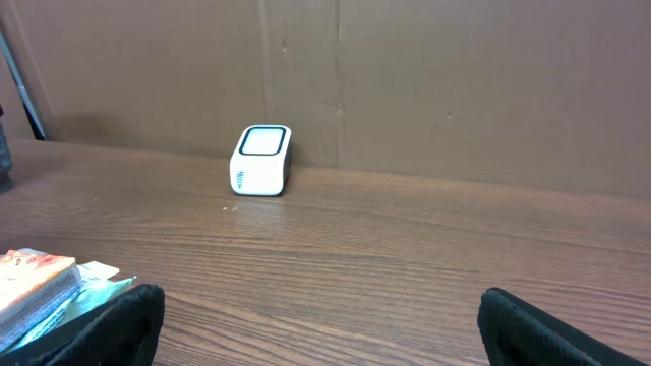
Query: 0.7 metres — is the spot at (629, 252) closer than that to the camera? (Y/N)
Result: Y.
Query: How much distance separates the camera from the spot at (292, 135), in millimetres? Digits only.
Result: 655
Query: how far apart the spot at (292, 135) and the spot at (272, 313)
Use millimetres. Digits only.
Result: 397
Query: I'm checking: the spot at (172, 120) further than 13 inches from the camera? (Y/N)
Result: Y.
